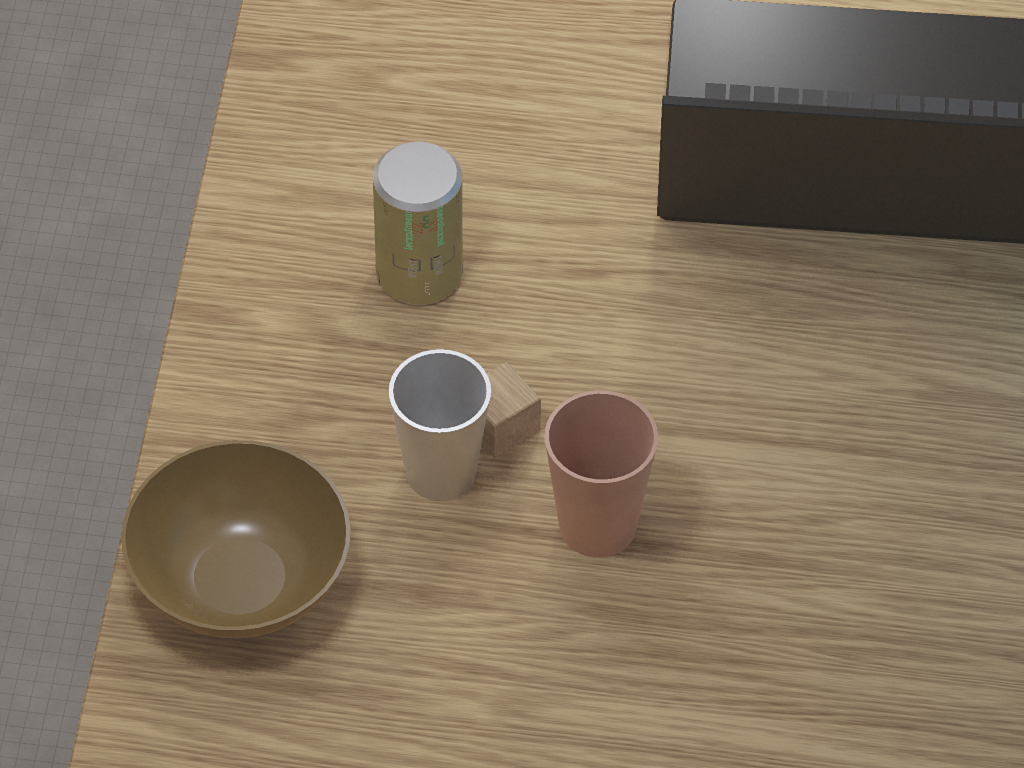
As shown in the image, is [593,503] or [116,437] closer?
[593,503]

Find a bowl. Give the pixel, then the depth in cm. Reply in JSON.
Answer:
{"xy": [236, 538], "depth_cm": 303.2}

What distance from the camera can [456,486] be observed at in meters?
3.04

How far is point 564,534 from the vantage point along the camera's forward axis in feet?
9.93

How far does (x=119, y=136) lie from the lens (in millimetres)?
4083

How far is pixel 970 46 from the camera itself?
3.30 meters

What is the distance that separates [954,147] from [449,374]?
40.3 centimetres

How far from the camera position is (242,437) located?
121.64 inches

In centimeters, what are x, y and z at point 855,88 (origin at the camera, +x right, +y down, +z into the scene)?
(26.9, -23.1, 327.4)

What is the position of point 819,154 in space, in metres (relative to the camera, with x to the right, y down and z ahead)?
(0.226, -0.169, 3.076)

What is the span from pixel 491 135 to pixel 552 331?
19.6 cm

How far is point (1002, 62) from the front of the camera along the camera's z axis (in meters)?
3.29

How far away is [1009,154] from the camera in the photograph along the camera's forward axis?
3051mm

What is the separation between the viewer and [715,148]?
3.08 meters

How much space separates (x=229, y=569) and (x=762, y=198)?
0.50 metres

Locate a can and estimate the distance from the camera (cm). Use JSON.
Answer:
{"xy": [418, 222], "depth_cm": 307.6}

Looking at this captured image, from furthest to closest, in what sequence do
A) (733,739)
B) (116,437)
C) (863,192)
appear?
(116,437), (863,192), (733,739)

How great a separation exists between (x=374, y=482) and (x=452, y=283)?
0.18 meters
